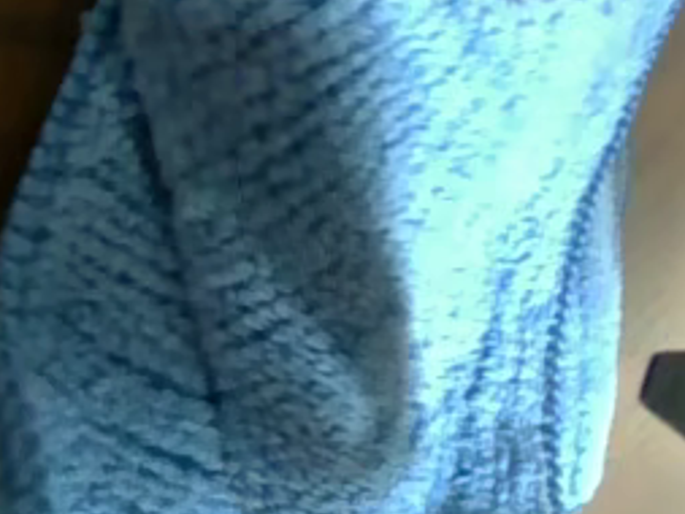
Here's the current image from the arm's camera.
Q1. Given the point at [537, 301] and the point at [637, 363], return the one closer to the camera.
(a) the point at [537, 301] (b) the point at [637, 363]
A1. a

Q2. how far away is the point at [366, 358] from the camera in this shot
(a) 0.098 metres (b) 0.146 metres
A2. a

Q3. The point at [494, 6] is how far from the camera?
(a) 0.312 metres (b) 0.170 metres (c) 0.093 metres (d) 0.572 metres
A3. c

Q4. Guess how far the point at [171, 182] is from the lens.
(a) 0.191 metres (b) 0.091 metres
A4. b

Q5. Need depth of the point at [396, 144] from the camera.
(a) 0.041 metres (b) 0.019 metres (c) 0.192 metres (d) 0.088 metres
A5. d

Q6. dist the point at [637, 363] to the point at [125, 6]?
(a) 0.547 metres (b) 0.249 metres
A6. b

